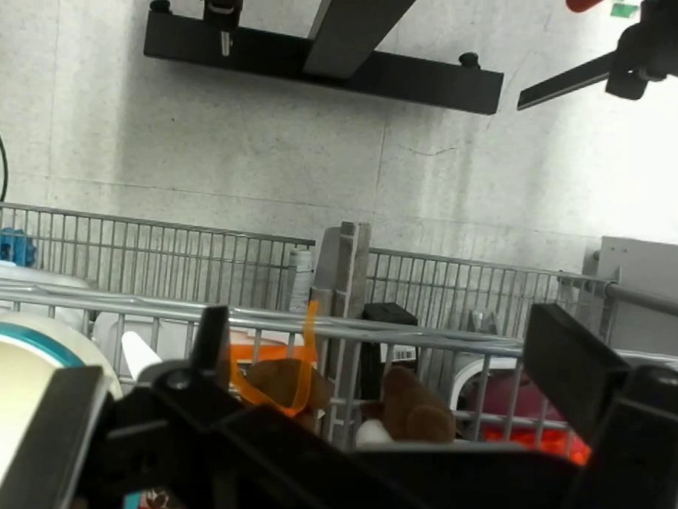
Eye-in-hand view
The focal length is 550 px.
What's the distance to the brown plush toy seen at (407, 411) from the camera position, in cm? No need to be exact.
approximately 30 centimetres
